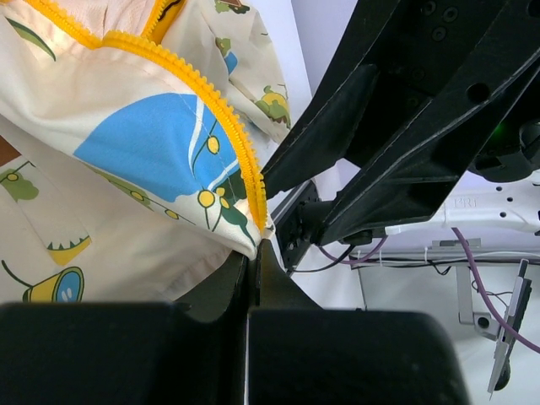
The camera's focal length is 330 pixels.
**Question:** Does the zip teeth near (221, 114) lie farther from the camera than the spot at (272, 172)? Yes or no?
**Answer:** No

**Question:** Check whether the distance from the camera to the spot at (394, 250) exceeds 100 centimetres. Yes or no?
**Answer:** No

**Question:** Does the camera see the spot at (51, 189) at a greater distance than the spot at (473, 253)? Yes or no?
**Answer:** No

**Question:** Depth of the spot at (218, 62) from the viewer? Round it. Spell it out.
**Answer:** Thirty-two centimetres

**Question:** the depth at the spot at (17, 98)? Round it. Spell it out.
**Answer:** Eleven centimetres

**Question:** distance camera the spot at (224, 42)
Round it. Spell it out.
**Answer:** Thirty-three centimetres

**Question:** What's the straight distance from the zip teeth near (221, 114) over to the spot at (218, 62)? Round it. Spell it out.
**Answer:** Twenty-three centimetres

